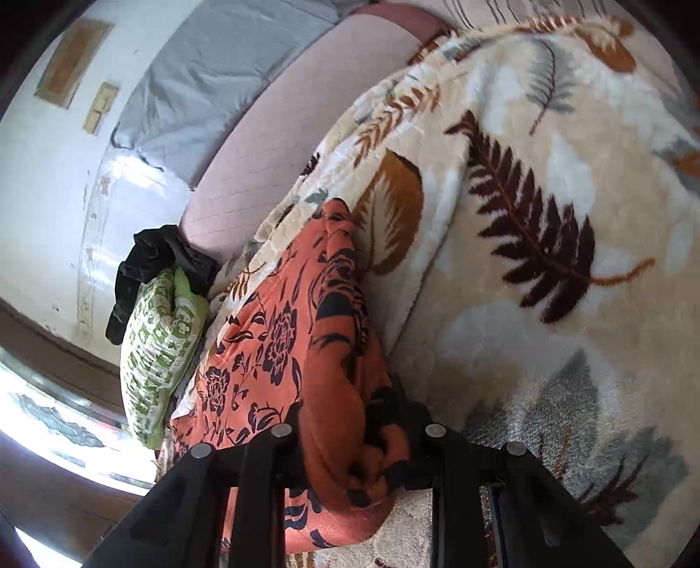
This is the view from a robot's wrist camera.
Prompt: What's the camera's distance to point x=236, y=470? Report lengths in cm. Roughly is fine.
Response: about 7 cm

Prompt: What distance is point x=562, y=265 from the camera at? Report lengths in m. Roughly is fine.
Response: about 0.10 m

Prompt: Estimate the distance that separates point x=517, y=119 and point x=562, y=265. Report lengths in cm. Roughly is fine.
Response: about 15 cm

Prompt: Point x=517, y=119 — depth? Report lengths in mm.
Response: about 150 mm

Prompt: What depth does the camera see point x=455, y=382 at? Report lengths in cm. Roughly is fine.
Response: about 13 cm

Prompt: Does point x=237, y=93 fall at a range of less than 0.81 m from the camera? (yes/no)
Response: yes

